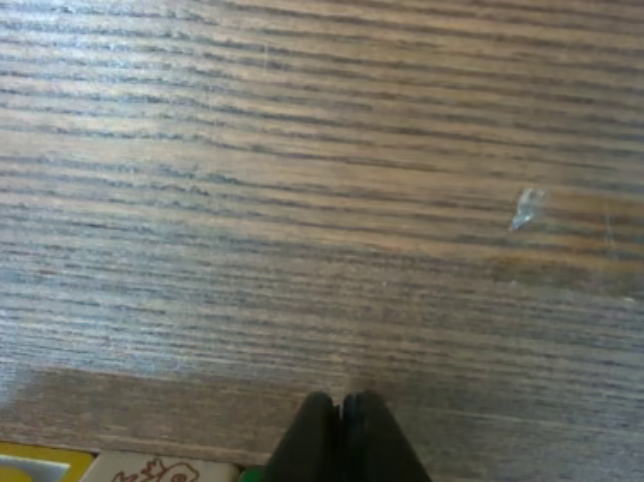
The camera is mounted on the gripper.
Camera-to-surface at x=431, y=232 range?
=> Approximately 99 mm.
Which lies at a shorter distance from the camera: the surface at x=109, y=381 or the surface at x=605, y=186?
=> The surface at x=605, y=186.
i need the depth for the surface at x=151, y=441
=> Approximately 116 mm.
